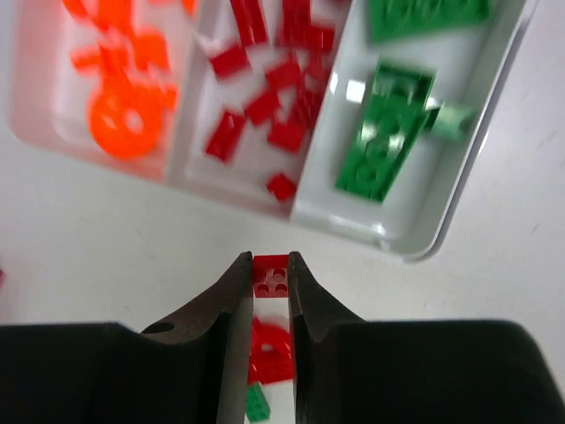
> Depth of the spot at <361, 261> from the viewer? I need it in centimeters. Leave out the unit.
24.2
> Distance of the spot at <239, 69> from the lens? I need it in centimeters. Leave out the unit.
20.8
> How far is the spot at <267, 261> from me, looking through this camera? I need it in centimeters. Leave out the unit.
14.7
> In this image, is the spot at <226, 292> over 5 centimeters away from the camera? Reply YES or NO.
YES
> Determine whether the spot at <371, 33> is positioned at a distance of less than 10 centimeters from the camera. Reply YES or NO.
NO
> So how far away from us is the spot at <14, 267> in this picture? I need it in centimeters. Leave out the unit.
26.9
